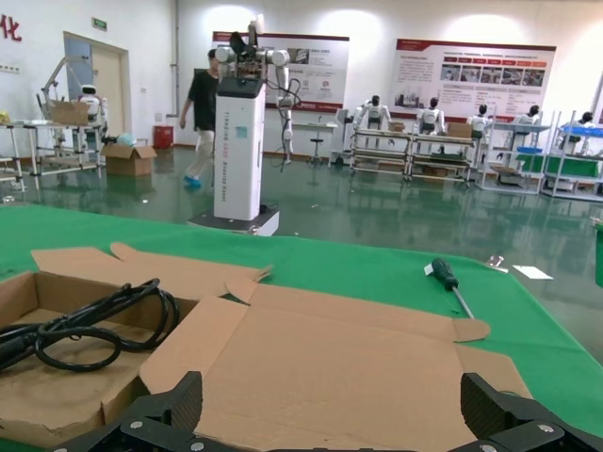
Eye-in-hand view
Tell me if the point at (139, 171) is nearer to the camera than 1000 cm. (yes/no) yes
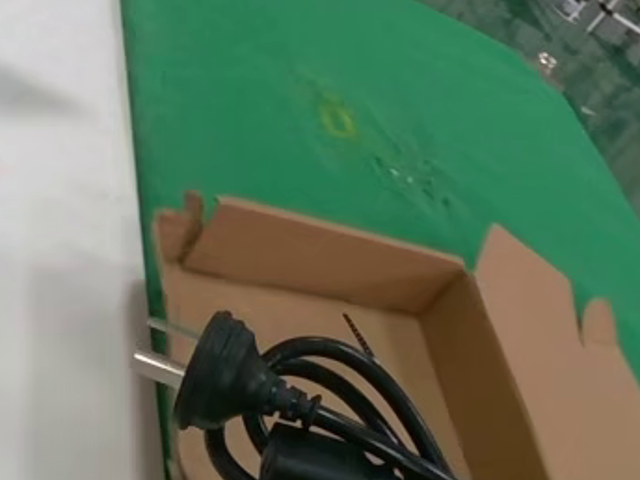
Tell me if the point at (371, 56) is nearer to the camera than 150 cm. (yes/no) yes
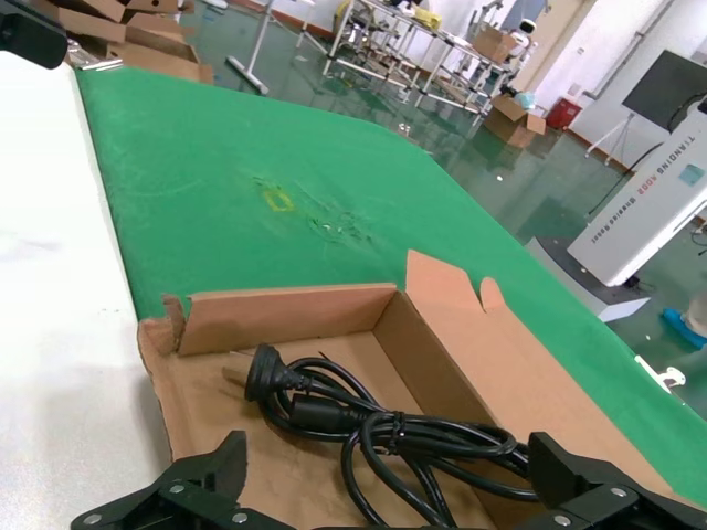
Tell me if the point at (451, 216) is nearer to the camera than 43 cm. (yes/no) no
